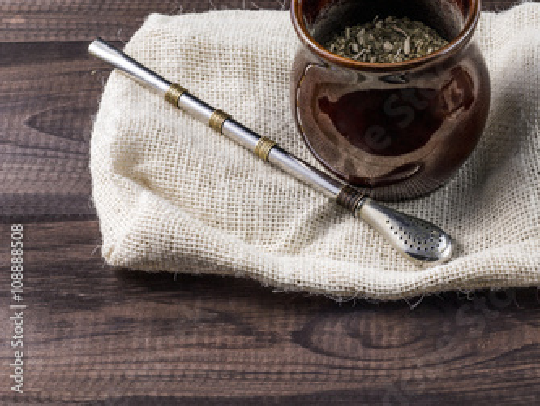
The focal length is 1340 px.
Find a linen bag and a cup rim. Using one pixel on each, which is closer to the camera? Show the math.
Linen bag: at (485, 203), depth: about 58.5 cm
Cup rim: at (388, 65), depth: about 52.4 cm
Comparison: 52.4 < 58.5
Closer to the camera: cup rim
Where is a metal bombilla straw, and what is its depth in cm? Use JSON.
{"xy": [266, 150], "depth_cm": 59.1}
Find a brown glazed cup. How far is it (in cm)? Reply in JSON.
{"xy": [388, 98], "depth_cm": 53.9}
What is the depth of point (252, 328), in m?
0.557
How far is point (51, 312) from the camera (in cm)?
56.6
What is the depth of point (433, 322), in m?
0.557
